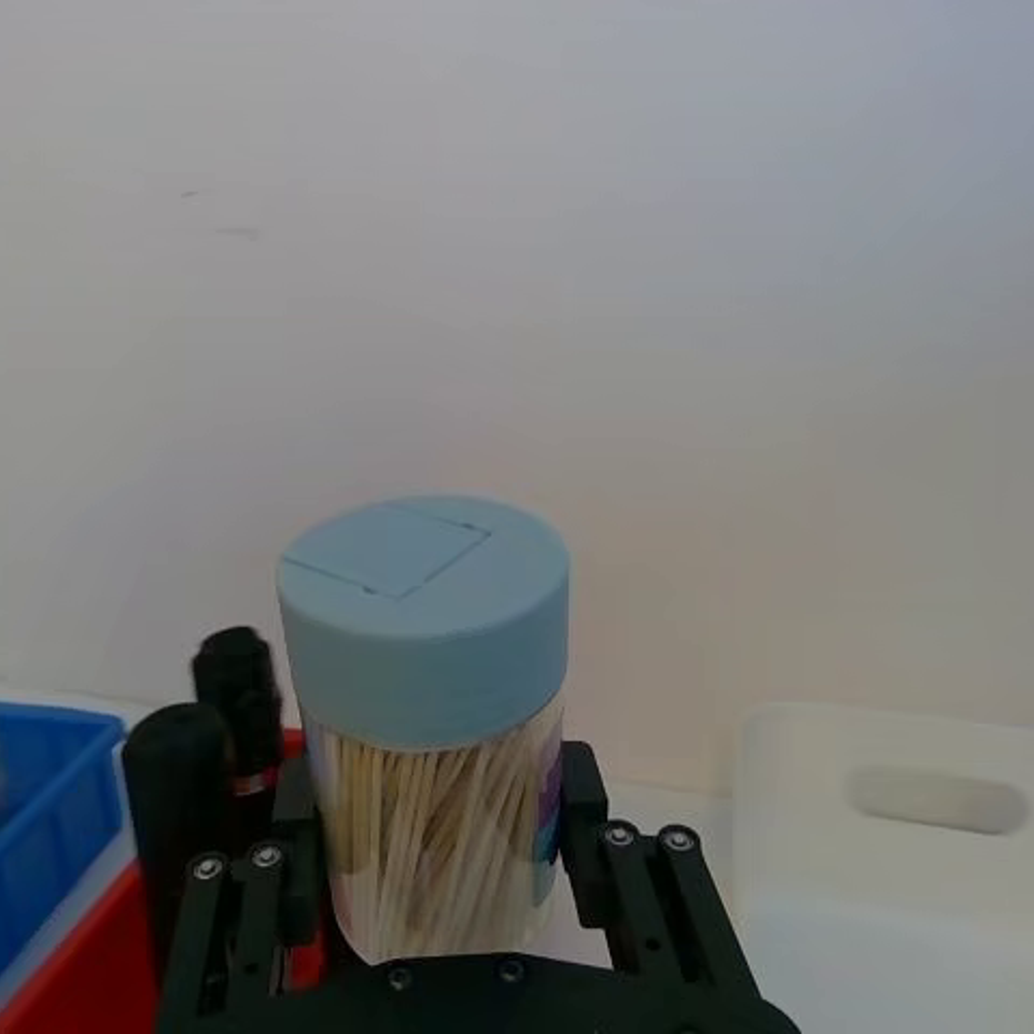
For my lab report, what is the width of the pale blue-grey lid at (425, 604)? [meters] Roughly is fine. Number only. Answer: 0.04
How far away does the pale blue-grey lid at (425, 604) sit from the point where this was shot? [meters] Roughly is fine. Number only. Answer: 0.10
